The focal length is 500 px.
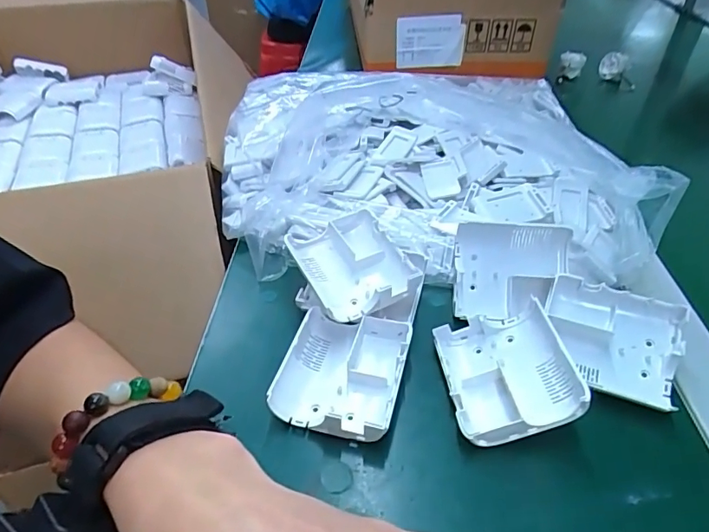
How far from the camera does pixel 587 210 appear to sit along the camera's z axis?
0.425 m

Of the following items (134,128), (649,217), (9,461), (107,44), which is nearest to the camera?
(649,217)

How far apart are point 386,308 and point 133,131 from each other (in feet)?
2.099

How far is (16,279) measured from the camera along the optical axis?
266 mm

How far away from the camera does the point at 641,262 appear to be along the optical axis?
13.09 inches

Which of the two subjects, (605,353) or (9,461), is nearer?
(605,353)

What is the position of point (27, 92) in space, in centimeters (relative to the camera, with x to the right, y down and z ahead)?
(-56.1, -29.8, 85.1)

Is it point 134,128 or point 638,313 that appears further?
point 134,128

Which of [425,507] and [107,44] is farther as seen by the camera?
[107,44]

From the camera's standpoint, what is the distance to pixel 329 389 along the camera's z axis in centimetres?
29.5

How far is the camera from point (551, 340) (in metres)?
0.295

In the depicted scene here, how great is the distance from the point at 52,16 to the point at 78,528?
1078mm

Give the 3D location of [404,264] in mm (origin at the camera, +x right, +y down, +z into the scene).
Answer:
(34, -1, 337)

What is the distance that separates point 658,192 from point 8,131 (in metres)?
0.876

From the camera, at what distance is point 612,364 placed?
0.310 m

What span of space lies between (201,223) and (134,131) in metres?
0.460

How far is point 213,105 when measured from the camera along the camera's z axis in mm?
853

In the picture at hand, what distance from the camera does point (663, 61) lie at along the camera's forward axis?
111.4 centimetres

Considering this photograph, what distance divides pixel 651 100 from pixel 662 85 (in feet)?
0.135

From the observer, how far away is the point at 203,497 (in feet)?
0.590

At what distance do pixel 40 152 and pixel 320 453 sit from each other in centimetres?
69.9

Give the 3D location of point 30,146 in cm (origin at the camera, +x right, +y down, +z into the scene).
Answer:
(-48.9, -18.0, 75.1)

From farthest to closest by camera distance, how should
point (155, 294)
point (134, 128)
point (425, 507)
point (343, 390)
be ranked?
point (134, 128) > point (155, 294) > point (343, 390) > point (425, 507)
